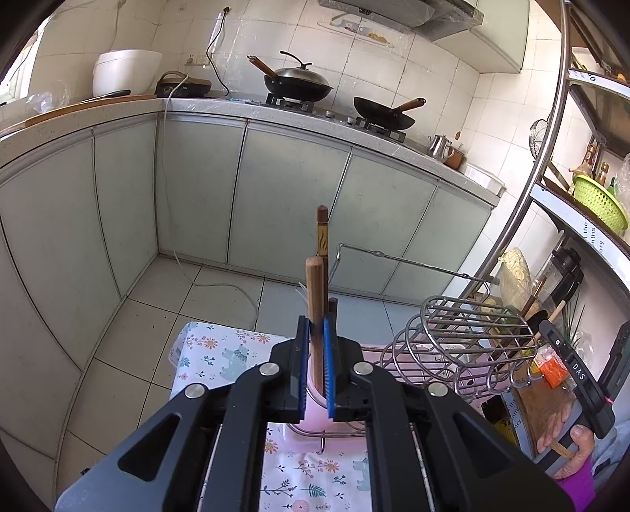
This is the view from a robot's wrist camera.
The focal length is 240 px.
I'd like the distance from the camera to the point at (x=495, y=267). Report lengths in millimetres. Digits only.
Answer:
570
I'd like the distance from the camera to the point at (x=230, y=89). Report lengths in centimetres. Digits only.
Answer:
106.3
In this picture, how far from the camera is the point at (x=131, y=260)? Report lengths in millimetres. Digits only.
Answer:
791
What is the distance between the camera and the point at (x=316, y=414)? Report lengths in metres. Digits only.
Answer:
0.180
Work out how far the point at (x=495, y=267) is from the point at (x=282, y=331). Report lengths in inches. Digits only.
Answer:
32.6
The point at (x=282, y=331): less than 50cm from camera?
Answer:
no
